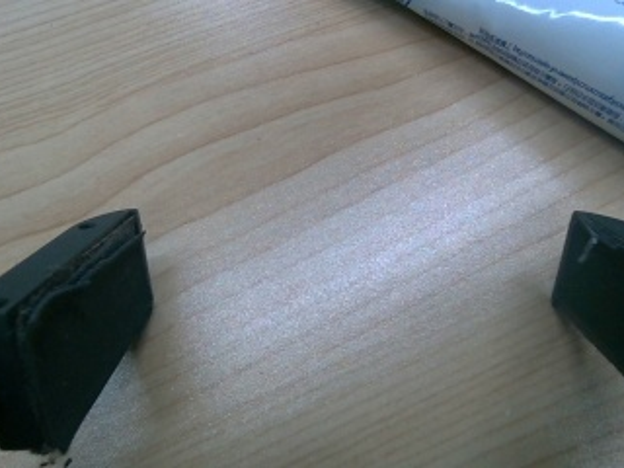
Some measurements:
Q1. Tell me which of the spot at (84, 264) and the spot at (578, 22) sits nearer to the lens.
A1. the spot at (84, 264)

Q2. Of the spot at (209, 447) and the spot at (262, 145), which has the smaller depth?
A2. The spot at (209, 447) is closest.

Q3. The spot at (373, 320) or the spot at (283, 119), farther from camera?
A3. Farther: the spot at (283, 119)

Q4. Estimate how far from the lens the tube near (617, 67) is.
A4. Roughly 0.099 metres.

Q5. Need depth of the spot at (428, 219) from the camera.
A5. Roughly 0.107 metres.

